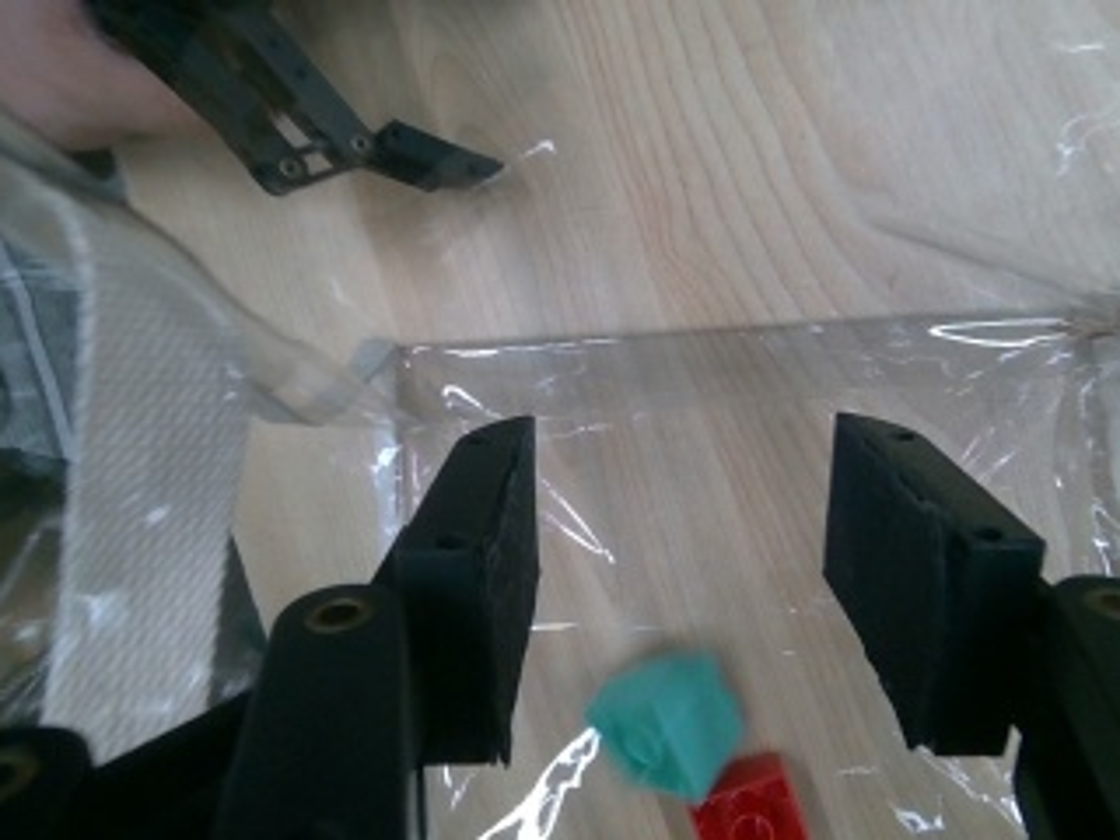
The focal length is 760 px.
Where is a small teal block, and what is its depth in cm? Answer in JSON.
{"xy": [663, 712], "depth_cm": 23.3}
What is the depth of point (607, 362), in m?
0.259
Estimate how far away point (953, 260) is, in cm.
24.8
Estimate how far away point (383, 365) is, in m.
0.264
